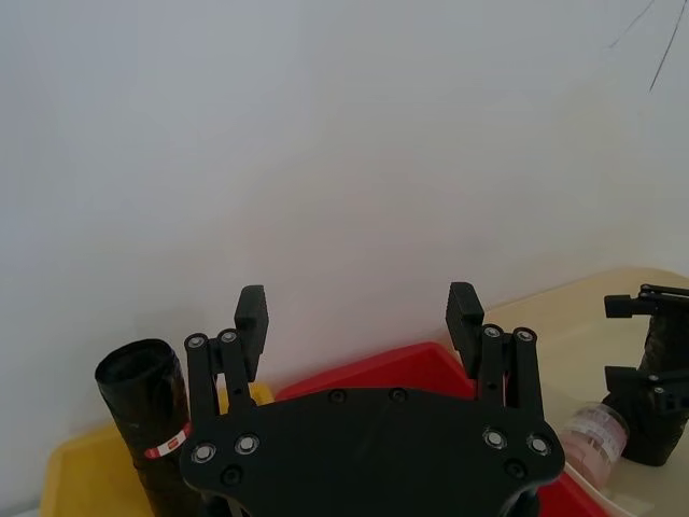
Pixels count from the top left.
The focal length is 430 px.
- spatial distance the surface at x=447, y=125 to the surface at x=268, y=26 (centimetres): 16.8
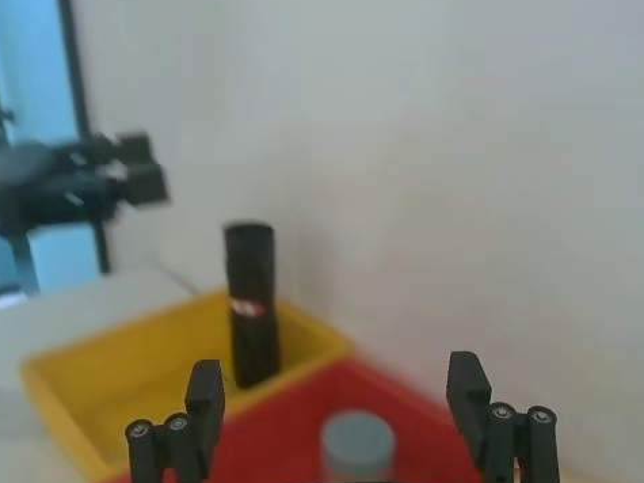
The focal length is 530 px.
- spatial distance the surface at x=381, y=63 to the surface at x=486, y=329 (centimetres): 21.1
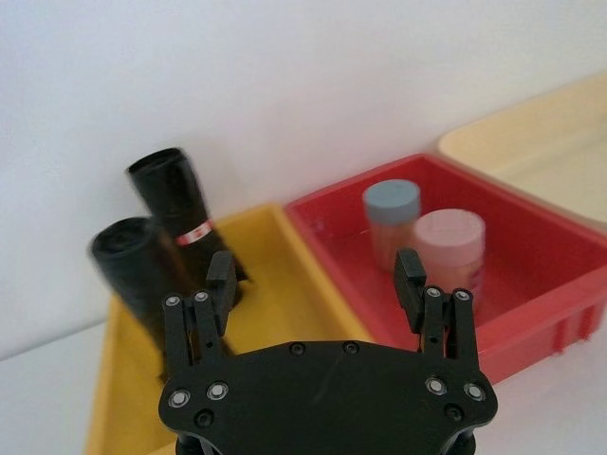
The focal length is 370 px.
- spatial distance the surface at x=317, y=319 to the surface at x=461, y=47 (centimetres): 34.4
